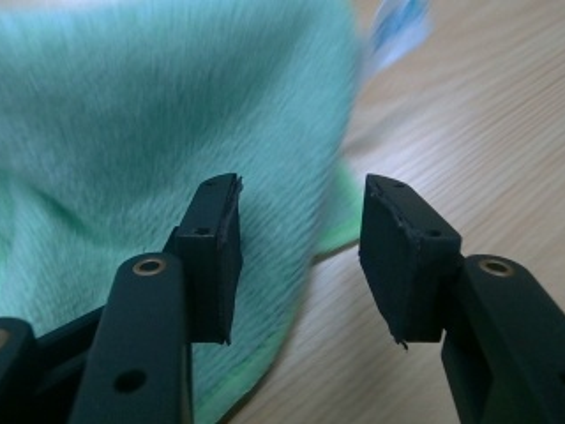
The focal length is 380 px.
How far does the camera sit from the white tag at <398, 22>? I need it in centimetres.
16.9 cm
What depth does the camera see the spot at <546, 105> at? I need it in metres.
0.149 m
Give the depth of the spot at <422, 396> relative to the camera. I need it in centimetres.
11.0 cm
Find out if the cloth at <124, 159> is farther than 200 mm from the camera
nope
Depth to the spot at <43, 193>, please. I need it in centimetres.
11.4 cm
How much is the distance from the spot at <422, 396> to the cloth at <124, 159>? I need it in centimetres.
11.2 cm
